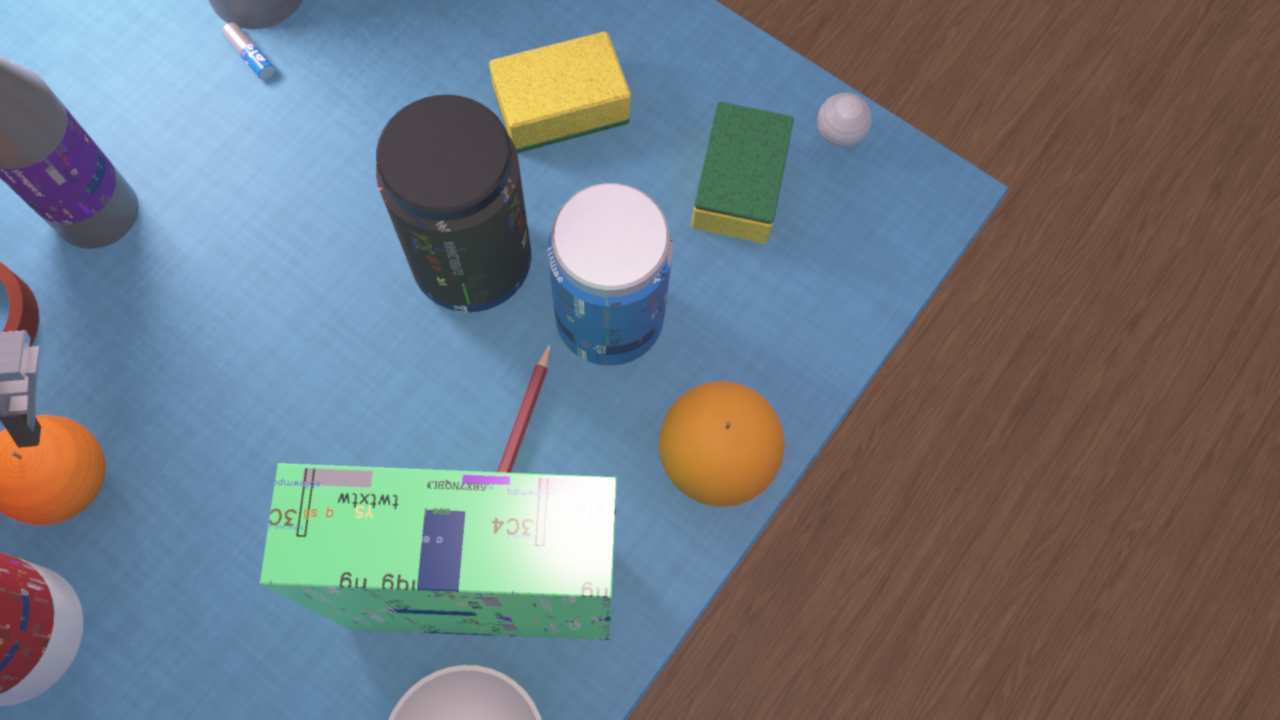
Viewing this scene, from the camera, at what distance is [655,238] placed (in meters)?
0.670

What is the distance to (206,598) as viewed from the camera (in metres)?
0.722

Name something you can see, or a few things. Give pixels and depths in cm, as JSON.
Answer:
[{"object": "battery", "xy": [248, 51], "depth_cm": 84.5}, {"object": "jar", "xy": [610, 273], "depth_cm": 66.1}]

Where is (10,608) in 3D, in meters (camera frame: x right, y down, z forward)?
(-0.352, 0.139, 0.626)

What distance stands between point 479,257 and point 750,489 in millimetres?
225

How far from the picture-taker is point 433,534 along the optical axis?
0.539 meters

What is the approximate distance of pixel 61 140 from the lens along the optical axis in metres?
0.701

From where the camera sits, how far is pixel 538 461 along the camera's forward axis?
0.759 meters

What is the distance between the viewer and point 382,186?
26.50 inches

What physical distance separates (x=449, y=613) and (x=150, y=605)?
0.236 m

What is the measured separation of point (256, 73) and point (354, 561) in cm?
46.6

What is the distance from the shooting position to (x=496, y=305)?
0.788 meters

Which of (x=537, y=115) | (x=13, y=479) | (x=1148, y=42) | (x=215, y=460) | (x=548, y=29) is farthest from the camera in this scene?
(x=1148, y=42)

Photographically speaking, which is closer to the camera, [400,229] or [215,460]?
[400,229]

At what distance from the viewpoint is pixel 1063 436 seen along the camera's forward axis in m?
1.649

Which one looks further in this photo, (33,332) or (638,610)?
(33,332)

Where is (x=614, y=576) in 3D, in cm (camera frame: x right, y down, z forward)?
(-1.7, 14.2, 73.4)

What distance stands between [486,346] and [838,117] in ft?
0.997
